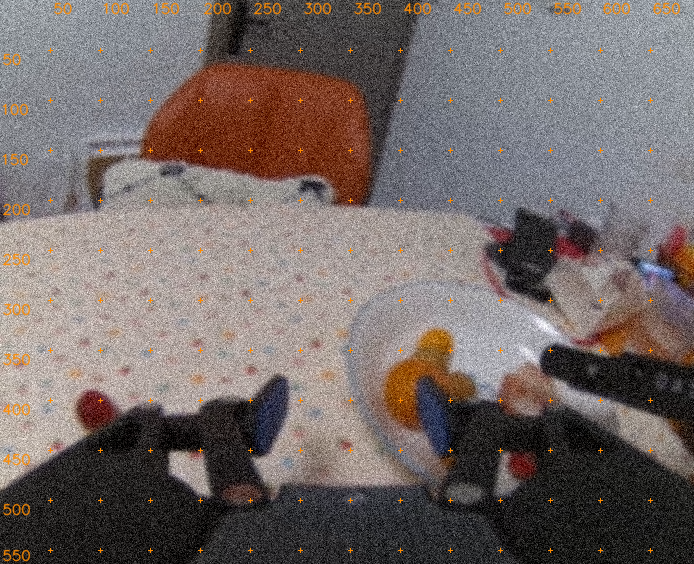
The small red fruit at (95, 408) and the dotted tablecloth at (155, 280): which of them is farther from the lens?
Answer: the dotted tablecloth
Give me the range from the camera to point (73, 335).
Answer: 22.7 cm
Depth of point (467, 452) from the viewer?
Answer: 7.3 cm
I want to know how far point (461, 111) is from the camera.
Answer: 125.6 cm
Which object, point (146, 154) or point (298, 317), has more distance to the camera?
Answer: point (146, 154)
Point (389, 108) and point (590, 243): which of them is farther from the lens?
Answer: point (389, 108)
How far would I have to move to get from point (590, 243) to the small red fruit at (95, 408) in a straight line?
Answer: 76.1 cm
